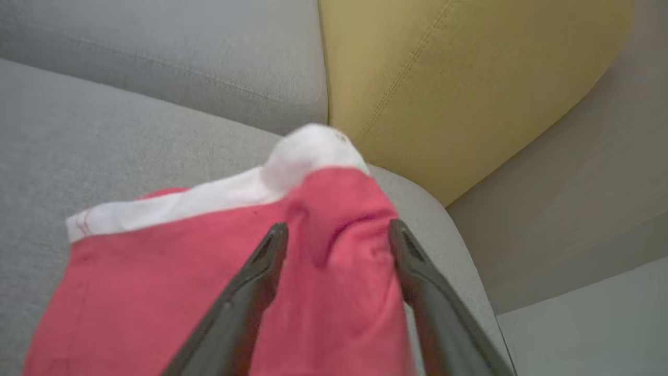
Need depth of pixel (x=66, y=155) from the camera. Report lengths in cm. Roughly 18.0 cm
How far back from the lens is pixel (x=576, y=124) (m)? Roughly 0.384 m
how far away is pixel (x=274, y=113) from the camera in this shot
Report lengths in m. Roughly 0.409 m
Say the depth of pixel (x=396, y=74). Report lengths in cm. Roughly 34.1 cm
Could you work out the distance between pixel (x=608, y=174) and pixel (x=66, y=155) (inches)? Roughly 23.6 in
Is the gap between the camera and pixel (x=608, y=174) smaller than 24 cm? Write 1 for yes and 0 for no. 0
